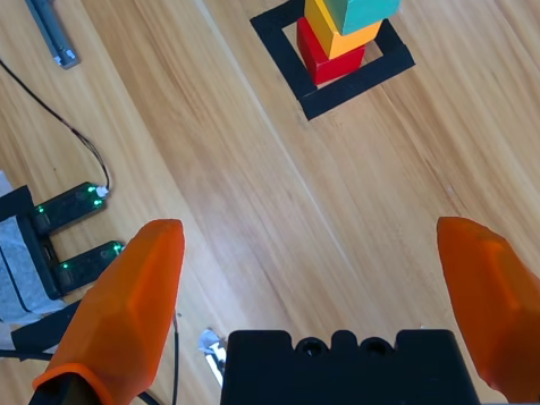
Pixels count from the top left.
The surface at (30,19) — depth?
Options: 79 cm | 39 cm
39 cm
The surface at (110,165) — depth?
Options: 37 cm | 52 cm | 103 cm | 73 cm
37 cm
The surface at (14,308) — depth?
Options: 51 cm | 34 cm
34 cm
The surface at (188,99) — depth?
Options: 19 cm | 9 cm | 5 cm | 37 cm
37 cm
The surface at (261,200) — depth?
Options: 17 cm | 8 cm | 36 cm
36 cm
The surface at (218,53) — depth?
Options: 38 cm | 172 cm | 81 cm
38 cm
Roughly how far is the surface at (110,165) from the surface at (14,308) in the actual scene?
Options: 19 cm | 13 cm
13 cm
